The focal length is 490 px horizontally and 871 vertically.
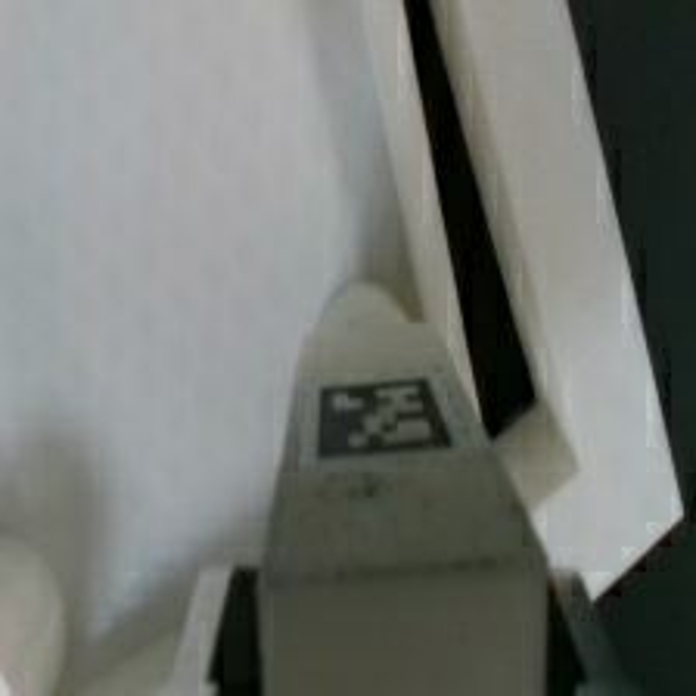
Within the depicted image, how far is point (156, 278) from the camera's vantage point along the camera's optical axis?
137 mm

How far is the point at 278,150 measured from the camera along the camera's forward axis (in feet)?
0.435

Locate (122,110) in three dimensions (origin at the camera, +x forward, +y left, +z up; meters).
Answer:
(0.131, 0.061, 0.035)

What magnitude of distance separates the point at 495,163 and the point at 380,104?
0.034m

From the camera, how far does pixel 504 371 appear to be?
13.8 centimetres

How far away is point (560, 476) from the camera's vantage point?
4.63 inches

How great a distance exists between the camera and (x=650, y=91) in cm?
13.2

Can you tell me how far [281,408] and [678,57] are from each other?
12.1cm

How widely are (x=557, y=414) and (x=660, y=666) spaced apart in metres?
0.077

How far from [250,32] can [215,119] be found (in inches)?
0.62

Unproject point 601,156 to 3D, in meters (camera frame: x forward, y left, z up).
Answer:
(0.107, -0.054, 0.023)

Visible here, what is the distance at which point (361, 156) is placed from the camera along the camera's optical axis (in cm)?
13.3

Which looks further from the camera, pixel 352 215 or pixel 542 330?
pixel 352 215

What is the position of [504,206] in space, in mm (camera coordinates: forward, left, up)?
(110, -34, 17)

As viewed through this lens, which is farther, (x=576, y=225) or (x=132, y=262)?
(x=132, y=262)

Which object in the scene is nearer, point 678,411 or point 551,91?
point 551,91

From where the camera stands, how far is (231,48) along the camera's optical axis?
0.130m

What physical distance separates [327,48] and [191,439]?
71mm

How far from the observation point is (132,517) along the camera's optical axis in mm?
133

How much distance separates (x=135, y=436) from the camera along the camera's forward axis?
5.45 inches
